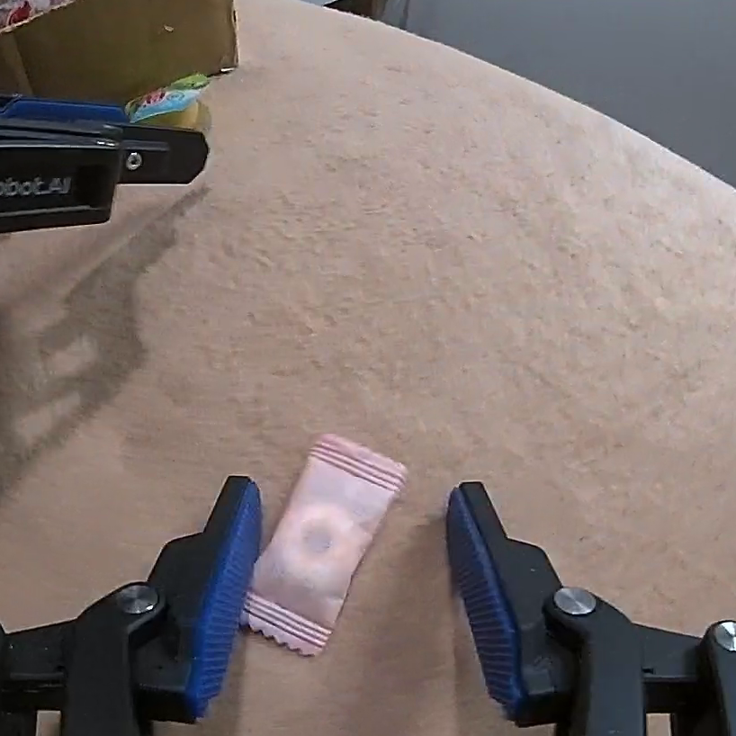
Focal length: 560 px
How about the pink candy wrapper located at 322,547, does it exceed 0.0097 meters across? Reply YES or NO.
YES
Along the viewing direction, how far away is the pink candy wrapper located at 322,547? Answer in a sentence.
It's about 0.11 meters away.
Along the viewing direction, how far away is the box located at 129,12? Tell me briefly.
Estimated at 0.18 meters.
